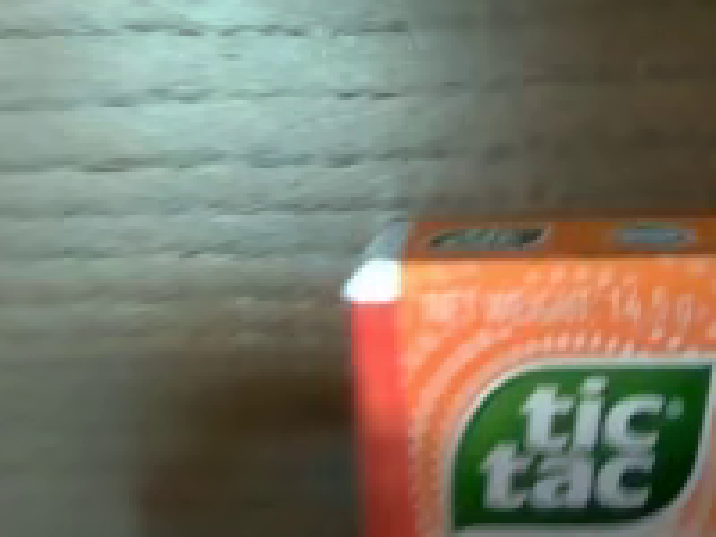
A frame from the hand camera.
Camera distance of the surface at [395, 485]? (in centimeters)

9.6 centimetres

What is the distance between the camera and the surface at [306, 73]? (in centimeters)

10.0 centimetres

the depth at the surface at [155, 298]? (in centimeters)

10.6 centimetres

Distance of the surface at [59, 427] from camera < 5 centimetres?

nope

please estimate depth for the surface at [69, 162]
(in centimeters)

10.4 centimetres

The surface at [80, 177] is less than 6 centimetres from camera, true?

nope

